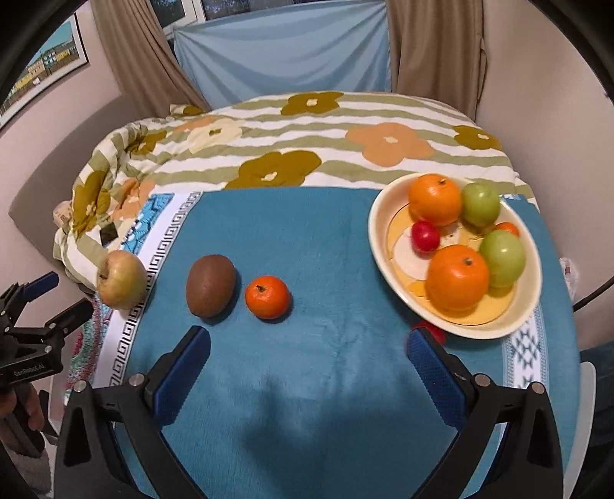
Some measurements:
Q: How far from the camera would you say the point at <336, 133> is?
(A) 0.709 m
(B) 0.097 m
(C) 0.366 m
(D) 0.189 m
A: A
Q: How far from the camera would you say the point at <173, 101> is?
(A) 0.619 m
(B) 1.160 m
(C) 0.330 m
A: B
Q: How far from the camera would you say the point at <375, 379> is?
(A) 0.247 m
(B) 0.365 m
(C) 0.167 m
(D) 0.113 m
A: C
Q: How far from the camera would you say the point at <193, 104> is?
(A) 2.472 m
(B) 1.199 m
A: B
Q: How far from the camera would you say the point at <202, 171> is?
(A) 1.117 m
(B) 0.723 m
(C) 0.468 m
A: B
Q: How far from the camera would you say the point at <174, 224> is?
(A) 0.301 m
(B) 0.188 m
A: A
